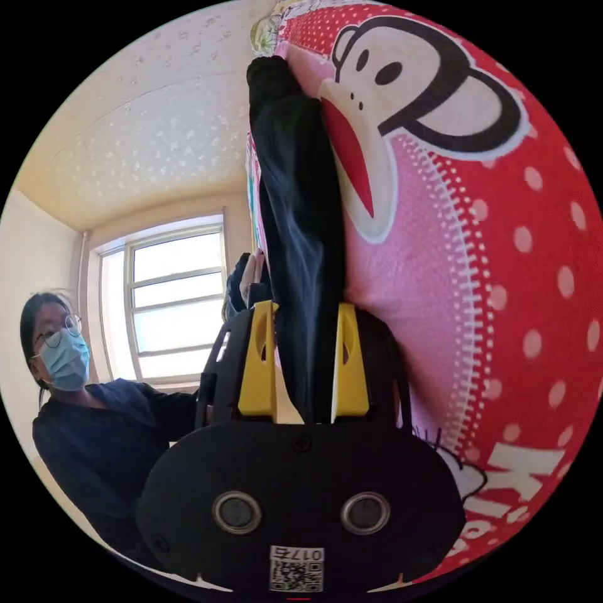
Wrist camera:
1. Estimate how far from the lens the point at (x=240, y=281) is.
0.691 metres.
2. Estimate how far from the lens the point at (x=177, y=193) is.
1.378 metres.
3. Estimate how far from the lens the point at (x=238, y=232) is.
1.655 metres.
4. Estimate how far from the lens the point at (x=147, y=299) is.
1.645 metres.
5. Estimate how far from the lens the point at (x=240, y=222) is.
1.661 metres.
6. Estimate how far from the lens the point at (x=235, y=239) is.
1.649 metres.
